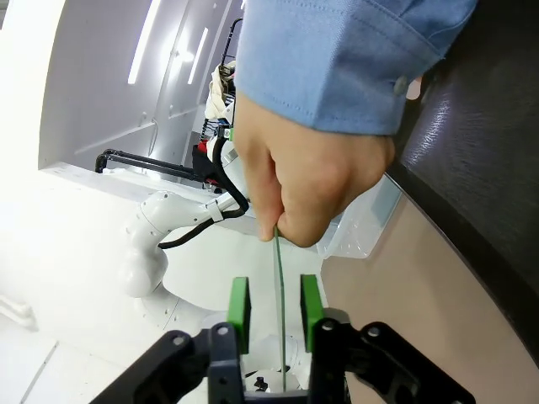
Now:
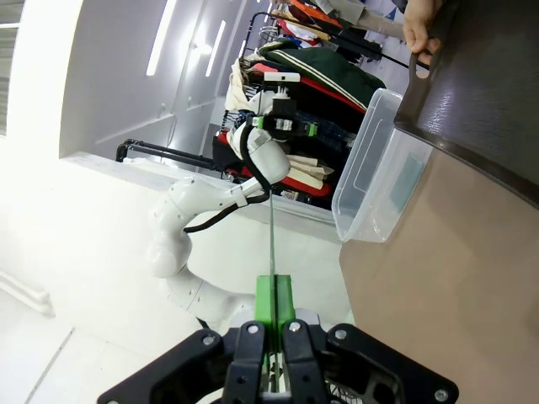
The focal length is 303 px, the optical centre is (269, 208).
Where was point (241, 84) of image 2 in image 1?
[220, 92]
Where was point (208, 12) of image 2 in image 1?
[191, 18]
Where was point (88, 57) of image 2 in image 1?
[67, 65]
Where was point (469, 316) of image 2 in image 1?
[460, 342]
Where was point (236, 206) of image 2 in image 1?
[212, 221]
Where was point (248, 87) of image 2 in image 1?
[227, 95]
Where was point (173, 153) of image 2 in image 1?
[153, 163]
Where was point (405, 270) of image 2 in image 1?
[389, 288]
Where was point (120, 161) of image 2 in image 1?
[100, 171]
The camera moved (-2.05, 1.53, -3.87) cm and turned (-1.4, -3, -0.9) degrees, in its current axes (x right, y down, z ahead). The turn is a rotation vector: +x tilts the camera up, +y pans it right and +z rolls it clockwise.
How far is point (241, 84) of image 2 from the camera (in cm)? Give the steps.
In image 1: (220, 92)
Lens distortion: too large to triangulate
Depth by eye: about 174.3 cm
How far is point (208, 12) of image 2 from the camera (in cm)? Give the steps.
In image 1: (191, 18)
Lens distortion: too large to triangulate
Depth by eye: about 387.5 cm
